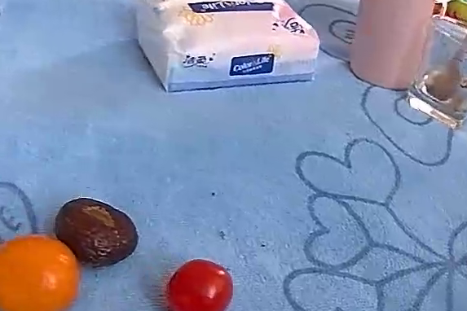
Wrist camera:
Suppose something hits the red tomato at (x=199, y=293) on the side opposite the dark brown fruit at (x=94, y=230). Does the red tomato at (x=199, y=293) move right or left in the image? Left
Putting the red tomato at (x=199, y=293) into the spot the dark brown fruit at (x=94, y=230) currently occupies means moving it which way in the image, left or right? Left
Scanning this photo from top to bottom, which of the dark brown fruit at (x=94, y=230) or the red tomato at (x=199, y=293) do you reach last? The red tomato
